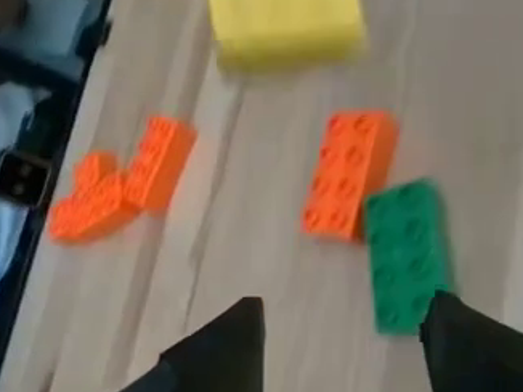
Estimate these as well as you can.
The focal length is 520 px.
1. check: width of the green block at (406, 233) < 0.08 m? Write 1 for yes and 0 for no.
1
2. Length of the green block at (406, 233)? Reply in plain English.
0.062 m, roughly.
